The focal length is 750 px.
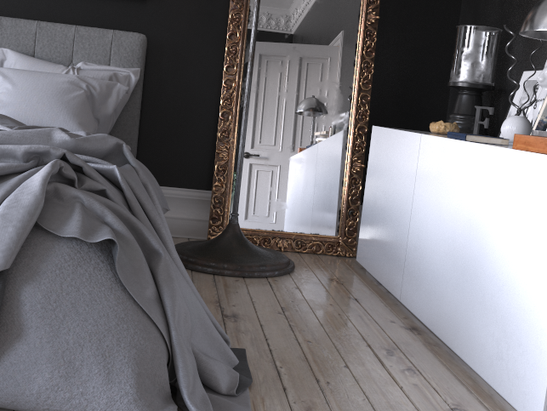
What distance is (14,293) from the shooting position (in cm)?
213

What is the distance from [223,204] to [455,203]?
6.64 ft

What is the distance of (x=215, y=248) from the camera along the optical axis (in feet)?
14.2

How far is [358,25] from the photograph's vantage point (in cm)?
493

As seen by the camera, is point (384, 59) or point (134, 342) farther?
point (384, 59)

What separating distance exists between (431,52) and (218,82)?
1468mm

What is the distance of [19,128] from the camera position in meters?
3.54

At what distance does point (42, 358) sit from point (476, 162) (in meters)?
1.80

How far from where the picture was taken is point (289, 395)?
2.53 m

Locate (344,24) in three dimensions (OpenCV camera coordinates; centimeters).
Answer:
(47, -119, 492)

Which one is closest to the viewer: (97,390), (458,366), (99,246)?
(97,390)

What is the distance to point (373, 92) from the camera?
5.09 metres

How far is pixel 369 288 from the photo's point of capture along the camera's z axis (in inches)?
165

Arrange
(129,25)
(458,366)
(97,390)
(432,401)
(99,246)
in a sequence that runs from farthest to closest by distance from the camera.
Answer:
1. (129,25)
2. (458,366)
3. (432,401)
4. (99,246)
5. (97,390)

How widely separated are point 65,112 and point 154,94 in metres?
0.91

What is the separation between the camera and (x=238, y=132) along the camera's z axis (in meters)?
4.87

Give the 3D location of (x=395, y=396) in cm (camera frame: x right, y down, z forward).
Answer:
(42, 66, 262)

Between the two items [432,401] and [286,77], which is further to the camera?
[286,77]

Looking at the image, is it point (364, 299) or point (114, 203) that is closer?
point (114, 203)

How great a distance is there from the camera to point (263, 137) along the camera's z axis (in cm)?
489

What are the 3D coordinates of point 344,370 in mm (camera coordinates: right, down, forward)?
(265, 612, 2822)

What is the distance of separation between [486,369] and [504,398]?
4.5 inches

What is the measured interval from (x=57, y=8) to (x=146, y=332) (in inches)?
125
